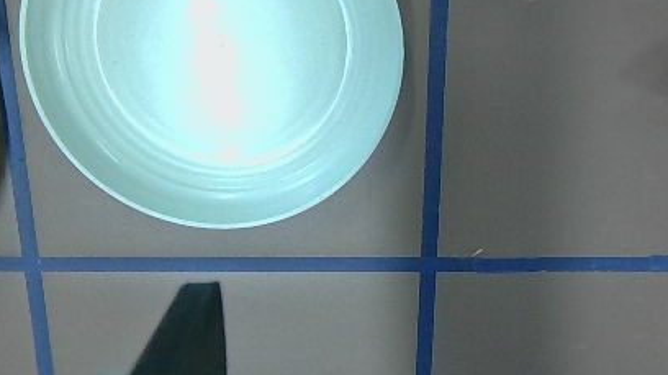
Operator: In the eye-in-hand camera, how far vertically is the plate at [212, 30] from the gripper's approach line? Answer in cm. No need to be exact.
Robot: Up by 3 cm.
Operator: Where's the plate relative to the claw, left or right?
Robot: Left.
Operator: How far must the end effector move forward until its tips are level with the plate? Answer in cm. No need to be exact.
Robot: 26 cm.
